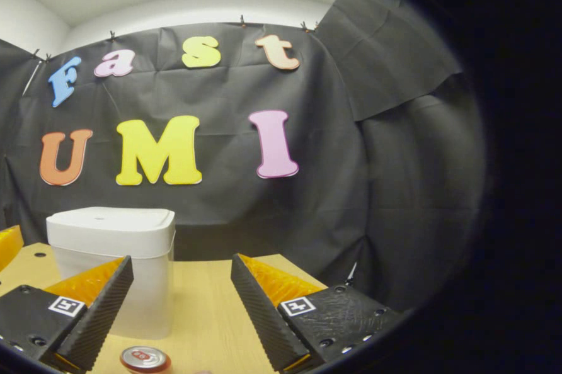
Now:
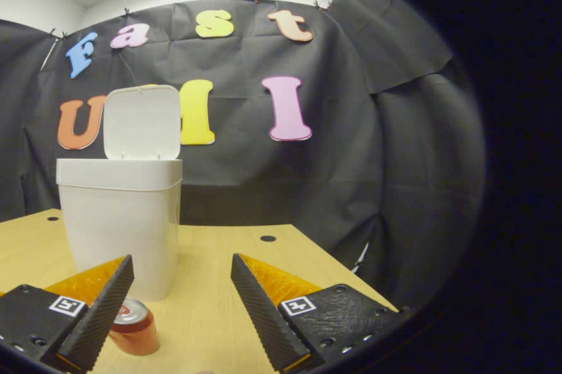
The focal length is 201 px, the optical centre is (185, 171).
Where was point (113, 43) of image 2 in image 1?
[97, 70]
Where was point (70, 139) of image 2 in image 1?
[53, 174]
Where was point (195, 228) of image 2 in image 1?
[187, 266]
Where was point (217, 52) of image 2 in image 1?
[204, 84]
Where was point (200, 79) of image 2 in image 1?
[186, 114]
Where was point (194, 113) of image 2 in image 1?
[180, 152]
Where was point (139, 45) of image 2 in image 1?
[124, 74]
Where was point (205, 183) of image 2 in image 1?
[193, 223]
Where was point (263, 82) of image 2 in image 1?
[249, 117]
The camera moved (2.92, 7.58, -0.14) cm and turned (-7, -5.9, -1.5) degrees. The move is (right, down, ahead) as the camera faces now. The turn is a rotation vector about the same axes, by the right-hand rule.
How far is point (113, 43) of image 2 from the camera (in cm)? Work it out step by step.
In image 1: (97, 70)
Lens distortion: too large to triangulate
Estimated depth: about 84.1 cm
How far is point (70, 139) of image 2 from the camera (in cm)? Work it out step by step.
In image 1: (53, 174)
Lens distortion: too large to triangulate
Estimated depth: about 87.4 cm
